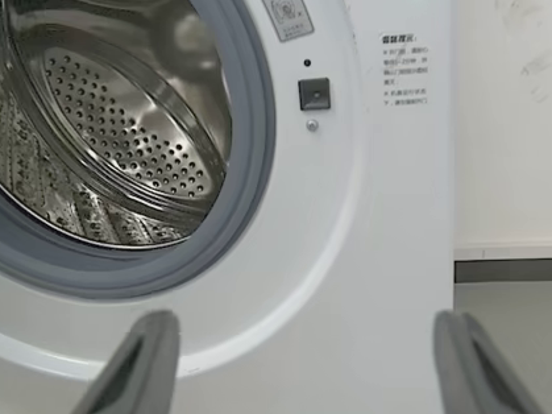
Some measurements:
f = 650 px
In this photo, of pixel (401, 240) and pixel (474, 4), the more distant one is pixel (474, 4).
In the real scene, pixel (496, 236) and pixel (92, 125) are separated by 67.0 centimetres, point to point.
Of pixel (144, 276) and pixel (496, 236), the one sitting further away is pixel (496, 236).
The real-world distance between pixel (83, 23) and pixel (135, 62) is approximately 8.1 centimetres.
